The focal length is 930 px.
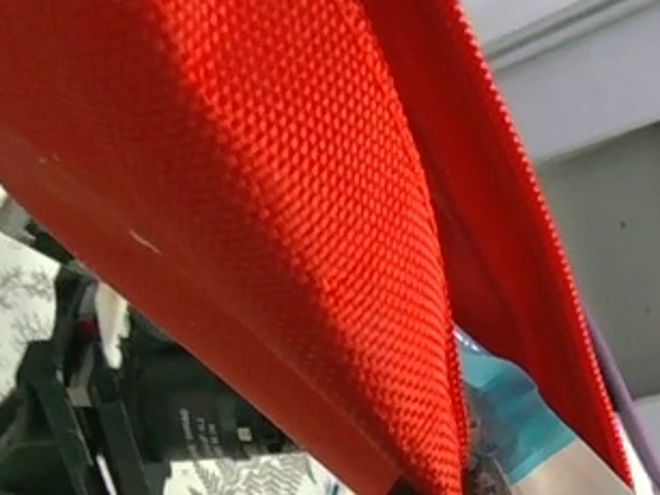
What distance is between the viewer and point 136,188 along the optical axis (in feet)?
0.339

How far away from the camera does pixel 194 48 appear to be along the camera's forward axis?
3.47 inches

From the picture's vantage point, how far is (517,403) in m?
0.133

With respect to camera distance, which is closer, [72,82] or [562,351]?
[72,82]

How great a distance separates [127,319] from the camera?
15.33 inches

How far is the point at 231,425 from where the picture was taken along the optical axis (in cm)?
37.6

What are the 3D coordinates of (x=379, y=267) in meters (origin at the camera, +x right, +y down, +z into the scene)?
(0.006, 0.002, 0.100)

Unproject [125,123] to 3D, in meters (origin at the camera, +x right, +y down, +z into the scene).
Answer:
(-0.020, -0.012, 0.097)

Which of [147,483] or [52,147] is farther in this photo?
[147,483]

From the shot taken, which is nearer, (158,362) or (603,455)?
(603,455)

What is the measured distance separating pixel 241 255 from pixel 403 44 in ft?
0.095

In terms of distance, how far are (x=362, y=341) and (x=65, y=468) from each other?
0.312 meters

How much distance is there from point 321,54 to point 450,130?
0.075 feet

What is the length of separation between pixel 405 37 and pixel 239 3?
22mm

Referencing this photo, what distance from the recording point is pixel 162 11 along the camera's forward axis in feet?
0.283

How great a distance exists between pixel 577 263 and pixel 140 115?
0.840m

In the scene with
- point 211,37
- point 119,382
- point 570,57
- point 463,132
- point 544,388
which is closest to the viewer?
point 211,37

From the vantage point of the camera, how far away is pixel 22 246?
55.1 cm

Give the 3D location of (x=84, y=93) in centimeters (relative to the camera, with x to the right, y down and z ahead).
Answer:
(-2.3, -1.5, 9.7)

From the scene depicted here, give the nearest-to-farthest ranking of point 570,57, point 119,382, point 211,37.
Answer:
point 211,37 < point 119,382 < point 570,57

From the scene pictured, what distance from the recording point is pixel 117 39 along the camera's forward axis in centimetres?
9.0

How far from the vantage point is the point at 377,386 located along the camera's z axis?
0.102m
